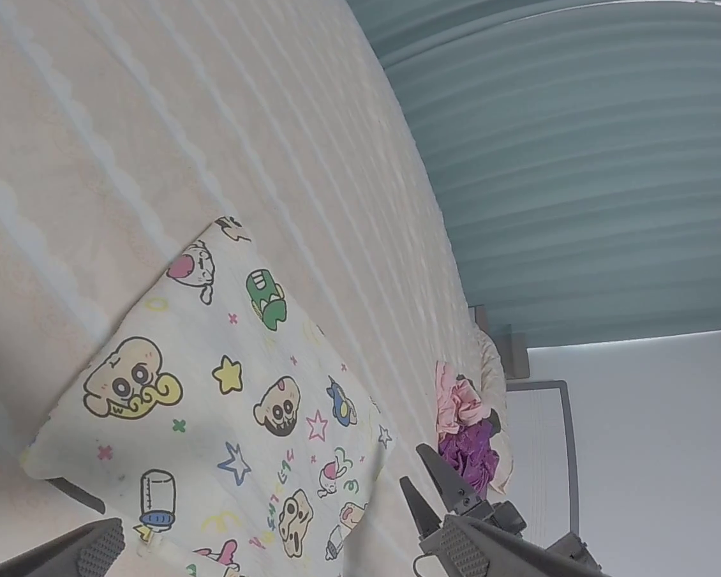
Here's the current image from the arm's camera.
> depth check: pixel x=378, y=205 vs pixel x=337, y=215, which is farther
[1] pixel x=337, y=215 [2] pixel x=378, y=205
2
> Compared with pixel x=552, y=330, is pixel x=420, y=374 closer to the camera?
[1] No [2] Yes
2
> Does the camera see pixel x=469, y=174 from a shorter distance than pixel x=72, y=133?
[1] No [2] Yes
1
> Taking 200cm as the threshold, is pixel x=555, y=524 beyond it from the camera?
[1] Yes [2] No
2
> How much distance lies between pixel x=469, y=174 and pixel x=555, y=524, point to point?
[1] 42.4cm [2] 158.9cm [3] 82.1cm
2
